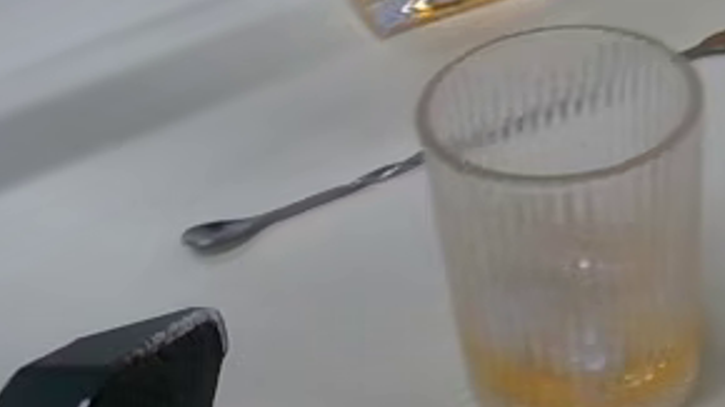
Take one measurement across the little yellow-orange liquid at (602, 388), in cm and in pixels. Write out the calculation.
Real span ≈ 5.7 cm
Edge pixels: (478, 394), (690, 384)
Span in the image = √((690 − 478)² + (394 − 384)²) = 212 px
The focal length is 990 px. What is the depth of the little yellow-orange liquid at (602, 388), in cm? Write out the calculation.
Distance from the camera = focal length × real span / span in the image = 990 × 5.7 / 212 = 26.6 cm
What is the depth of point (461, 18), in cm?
45.8
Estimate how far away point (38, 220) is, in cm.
37.8
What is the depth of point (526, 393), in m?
0.252
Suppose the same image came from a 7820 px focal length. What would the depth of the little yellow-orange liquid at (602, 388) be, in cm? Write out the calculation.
Distance from the camera = focal length × real span / span in the image = 7820 × 5.7 / 212 = 210.3 cm
